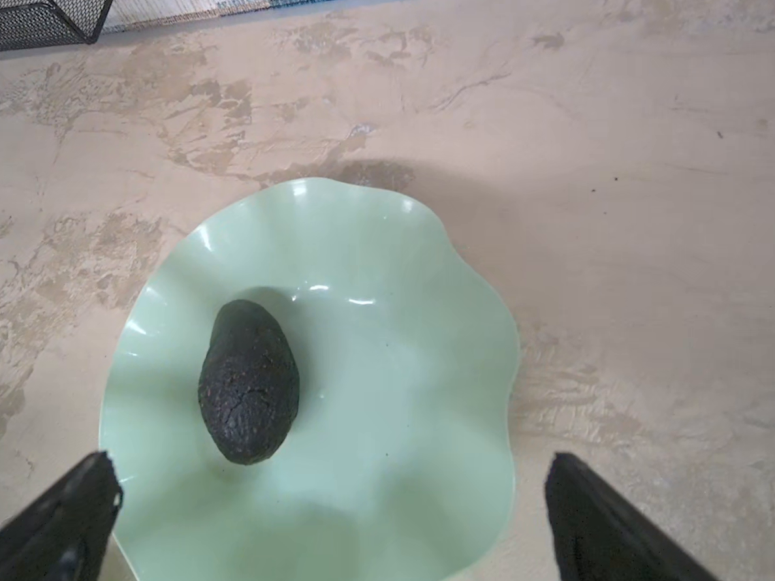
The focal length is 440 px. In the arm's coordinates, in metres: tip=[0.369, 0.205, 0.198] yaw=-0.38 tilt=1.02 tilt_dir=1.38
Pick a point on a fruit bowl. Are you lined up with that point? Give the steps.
Fruit bowl: at (318, 539)
Where the gripper would land if lowered straight down: (417, 495)
Gap right in the image ≈ -0.054 m
Gap up in the image ≈ -0.018 m
Image right, in the arm's axes = (cos(yaw), sin(yaw)) = (cos(-0.38), sin(-0.38)) = (0.929, -0.371)
Image up, in the arm's axes = (-sin(yaw), cos(yaw)) = (0.371, 0.929)
Move = gap right × image right + gap up × image up = -0.054 × (0.929, -0.371) + (-0.018) × (0.371, 0.929) = (-0.057, 0.003) m
Target = tip + move = (0.369, 0.205) + (-0.057, 0.003) = (0.312, 0.208) m
Length of the move = √((-0.057)² + 0.003²) = 0.057 m
Lined up (within 0.02 m)? 0.057 ≥ 0.02, so no
